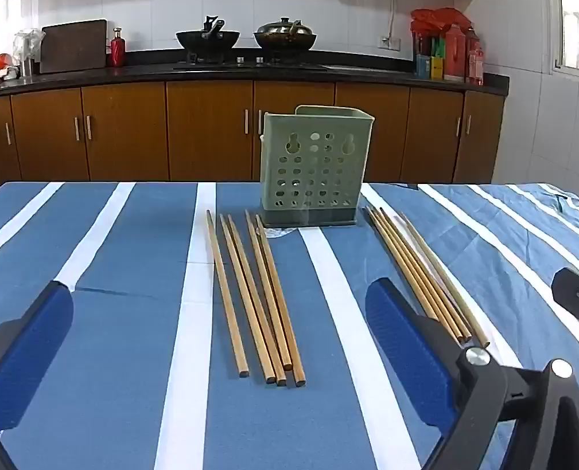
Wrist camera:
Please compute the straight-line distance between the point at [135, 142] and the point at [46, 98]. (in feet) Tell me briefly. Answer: Looks like 1.5 ft.
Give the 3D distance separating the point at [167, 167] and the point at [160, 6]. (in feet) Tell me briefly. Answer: ~3.2 ft
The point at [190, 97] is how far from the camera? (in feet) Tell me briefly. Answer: Around 4.4 ft.
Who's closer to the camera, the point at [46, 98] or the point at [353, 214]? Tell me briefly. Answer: Closer: the point at [353, 214]
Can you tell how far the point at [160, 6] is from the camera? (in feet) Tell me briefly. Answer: 5.1 ft or so.
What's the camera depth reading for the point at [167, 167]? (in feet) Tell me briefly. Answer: It's roughly 4.9 ft from the lens.
